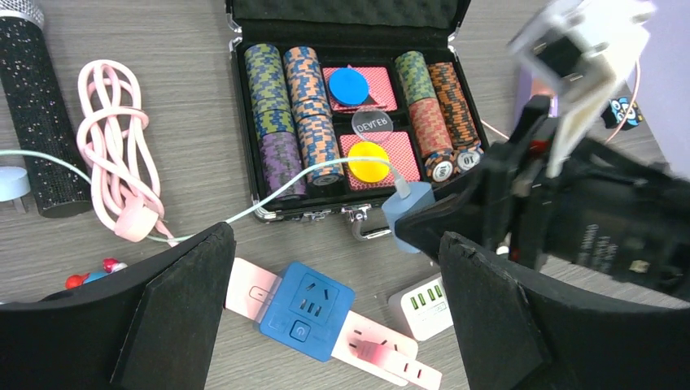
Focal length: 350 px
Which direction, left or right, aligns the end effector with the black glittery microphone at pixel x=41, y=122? left
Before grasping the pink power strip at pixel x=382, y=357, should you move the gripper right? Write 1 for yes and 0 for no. 1
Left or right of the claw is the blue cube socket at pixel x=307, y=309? left
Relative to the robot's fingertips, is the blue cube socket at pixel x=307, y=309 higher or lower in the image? lower
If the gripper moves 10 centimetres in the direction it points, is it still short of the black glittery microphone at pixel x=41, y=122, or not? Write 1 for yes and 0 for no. 1
